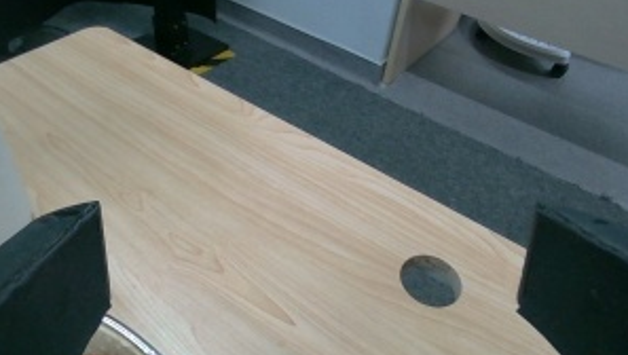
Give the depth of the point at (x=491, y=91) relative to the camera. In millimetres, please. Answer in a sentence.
From the lens, the point at (x=491, y=91) is about 1685mm away.
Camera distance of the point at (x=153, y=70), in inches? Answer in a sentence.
In camera coordinates, the point at (x=153, y=70) has a depth of 21.9in.
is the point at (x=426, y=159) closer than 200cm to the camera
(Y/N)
Y
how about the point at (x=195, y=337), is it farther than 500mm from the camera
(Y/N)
N
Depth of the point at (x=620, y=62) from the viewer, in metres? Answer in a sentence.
The point at (x=620, y=62) has a depth from the camera of 1.238m.
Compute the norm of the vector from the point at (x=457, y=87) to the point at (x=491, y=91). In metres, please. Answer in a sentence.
The point at (x=457, y=87) and the point at (x=491, y=91) sit about 0.118m from each other.
